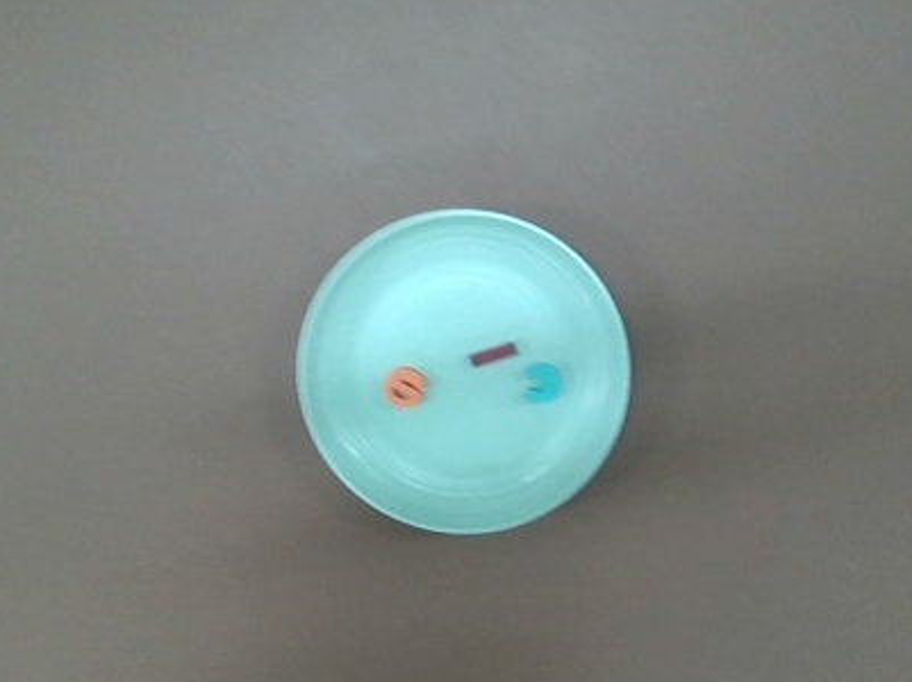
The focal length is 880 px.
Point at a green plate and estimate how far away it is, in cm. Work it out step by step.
Position in the image: (465, 296)
Edge pixels: (346, 255), (578, 487)
Size in the image = √((578 − 346)² + (487 − 255)²) = 328 px
True size ≈ 19.9 cm
Distance from the camera = focal length × true size / size in the image = 880 × 19.9 / 328 = 53.4 cm
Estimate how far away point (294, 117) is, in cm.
51.8
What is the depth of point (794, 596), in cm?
58.4
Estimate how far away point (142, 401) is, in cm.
56.8
